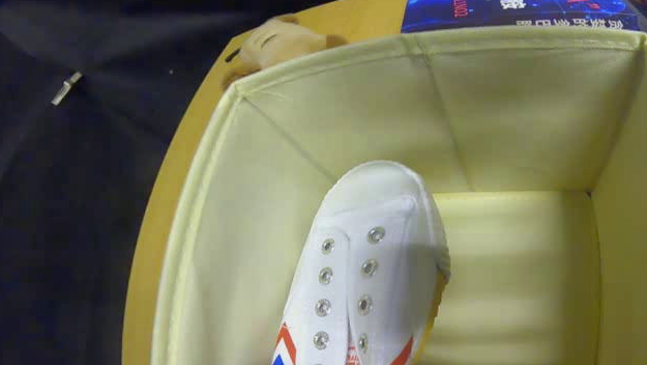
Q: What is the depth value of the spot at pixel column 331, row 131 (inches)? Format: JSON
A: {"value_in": 8.0}
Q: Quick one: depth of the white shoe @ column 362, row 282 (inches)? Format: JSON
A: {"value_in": 5.4}
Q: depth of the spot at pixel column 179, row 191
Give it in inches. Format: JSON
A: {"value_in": 19.7}
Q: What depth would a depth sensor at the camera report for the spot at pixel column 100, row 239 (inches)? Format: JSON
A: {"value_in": 29.3}
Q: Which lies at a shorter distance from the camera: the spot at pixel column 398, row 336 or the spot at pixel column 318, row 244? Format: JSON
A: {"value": "spot at pixel column 398, row 336"}
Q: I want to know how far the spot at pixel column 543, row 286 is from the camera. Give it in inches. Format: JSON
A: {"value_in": 7.6}
